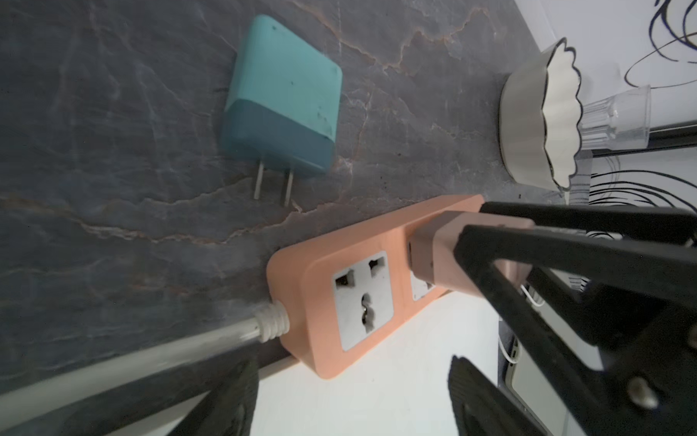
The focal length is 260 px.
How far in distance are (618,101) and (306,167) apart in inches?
20.22

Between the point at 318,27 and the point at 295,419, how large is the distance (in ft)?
0.592

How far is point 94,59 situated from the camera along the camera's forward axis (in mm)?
85

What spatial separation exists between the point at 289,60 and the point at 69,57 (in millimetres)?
67

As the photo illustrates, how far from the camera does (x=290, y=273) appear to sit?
0.341ft

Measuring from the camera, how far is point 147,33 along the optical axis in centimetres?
9.3

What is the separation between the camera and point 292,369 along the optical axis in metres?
0.117

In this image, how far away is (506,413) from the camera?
6.4 cm

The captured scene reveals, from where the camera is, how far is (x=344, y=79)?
0.146 m

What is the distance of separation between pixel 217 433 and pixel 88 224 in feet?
0.242

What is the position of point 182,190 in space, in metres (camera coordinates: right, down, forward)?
(-0.064, -0.010, 0.101)

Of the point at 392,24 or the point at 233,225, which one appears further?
the point at 392,24

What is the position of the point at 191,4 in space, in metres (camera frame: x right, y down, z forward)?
(-0.060, -0.076, 0.101)

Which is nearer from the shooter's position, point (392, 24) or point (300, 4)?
point (300, 4)

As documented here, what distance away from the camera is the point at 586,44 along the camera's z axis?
0.378 meters

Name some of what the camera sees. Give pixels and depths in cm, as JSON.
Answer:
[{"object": "teal adapter", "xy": [281, 97], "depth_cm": 9.6}, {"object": "charger", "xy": [437, 249], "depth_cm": 12.1}]

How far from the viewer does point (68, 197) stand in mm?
82
